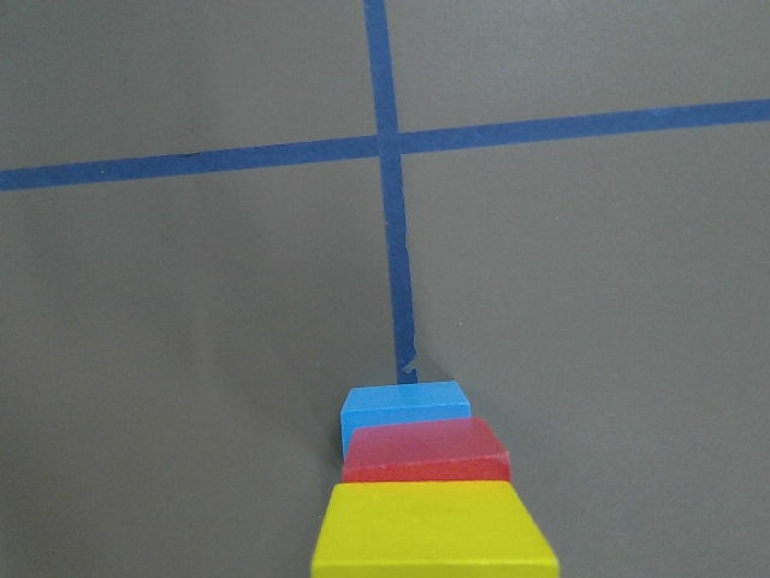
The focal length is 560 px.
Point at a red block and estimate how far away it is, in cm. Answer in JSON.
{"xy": [448, 448], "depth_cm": 17.5}
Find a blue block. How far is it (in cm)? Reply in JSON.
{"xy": [415, 402], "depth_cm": 21.7}
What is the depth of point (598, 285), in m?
0.259
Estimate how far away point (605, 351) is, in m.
0.259
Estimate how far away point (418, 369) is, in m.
0.262
